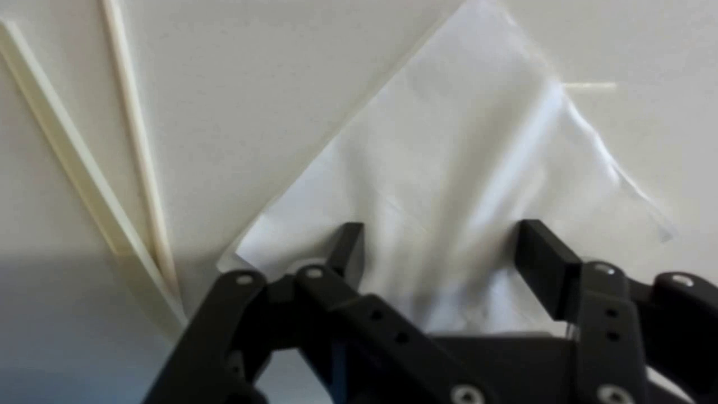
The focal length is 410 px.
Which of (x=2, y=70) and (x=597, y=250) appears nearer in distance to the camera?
(x=2, y=70)

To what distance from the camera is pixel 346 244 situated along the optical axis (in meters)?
0.14

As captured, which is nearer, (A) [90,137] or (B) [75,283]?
(A) [90,137]

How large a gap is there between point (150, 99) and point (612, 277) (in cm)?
15.6

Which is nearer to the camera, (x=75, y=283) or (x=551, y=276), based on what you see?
(x=551, y=276)

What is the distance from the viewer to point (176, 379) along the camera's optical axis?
8.1 cm

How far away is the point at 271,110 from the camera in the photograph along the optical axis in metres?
0.14

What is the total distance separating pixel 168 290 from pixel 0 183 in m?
0.07

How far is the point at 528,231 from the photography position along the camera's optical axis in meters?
0.15

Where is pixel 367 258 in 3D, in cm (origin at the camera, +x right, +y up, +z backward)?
(0.2, -2.2, -16.4)

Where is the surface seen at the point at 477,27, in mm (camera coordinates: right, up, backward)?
(38, 57, -134)

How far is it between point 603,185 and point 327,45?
0.379 ft

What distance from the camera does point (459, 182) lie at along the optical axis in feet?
0.51

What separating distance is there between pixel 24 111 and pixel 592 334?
17.8 cm

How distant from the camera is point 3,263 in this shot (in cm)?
15.7

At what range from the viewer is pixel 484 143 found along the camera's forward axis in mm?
149

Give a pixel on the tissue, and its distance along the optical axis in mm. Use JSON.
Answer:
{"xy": [449, 123], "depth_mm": 145}

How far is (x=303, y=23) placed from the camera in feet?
0.43
